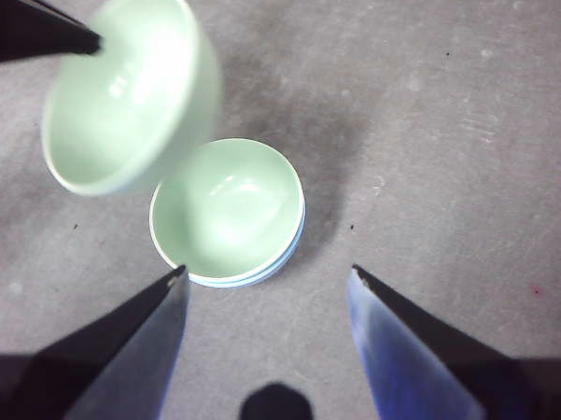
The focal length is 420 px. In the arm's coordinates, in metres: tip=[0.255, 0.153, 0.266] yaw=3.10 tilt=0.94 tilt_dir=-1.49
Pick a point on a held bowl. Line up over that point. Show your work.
Held bowl: pixel (128, 94)
Going straight down, the gripper lands at: (315, 390)
Gap right in the image ≈ -0.130 m
Gap up in the image ≈ 0.197 m
Image right, in the arm's axes = (cos(yaw), sin(yaw)) = (cos(3.10), sin(3.10)) = (-0.999, 0.042)
Image up, in the arm's axes = (-sin(yaw), cos(yaw)) = (-0.042, -0.999)
Move = gap right * image right + gap up * image up = -0.130 * (-0.999, 0.042) + 0.197 * (-0.042, -0.999) = (0.122, -0.202) m
New position = tip + move = (0.255, 0.153) + (0.122, -0.202) = (0.377, -0.049) m
Length of the move = sqrt(0.122^2 + (-0.202)^2) = 0.236 m
Lined up to begin with (within 0.02 m)? 0.236 >= 0.02, so no
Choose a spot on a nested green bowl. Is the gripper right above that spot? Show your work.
Nested green bowl: pixel (227, 207)
Going straight down, the gripper lands at: (315, 390)
Gap right in the image ≈ -0.080 m
Gap up in the image ≈ 0.167 m
Image right, in the arm's axes = (cos(yaw), sin(yaw)) = (cos(3.10), sin(3.10)) = (-0.999, 0.042)
Image up, in the arm's axes = (-sin(yaw), cos(yaw)) = (-0.042, -0.999)
Move = gap right * image right + gap up * image up = -0.080 * (-0.999, 0.042) + 0.167 * (-0.042, -0.999) = (0.073, -0.170) m
New position = tip + move = (0.255, 0.153) + (0.073, -0.170) = (0.328, -0.017) m
Length of the move = sqrt(0.073^2 + (-0.170)^2) = 0.185 m
Lined up (within 0.02 m)? 0.185 >= 0.02, so no
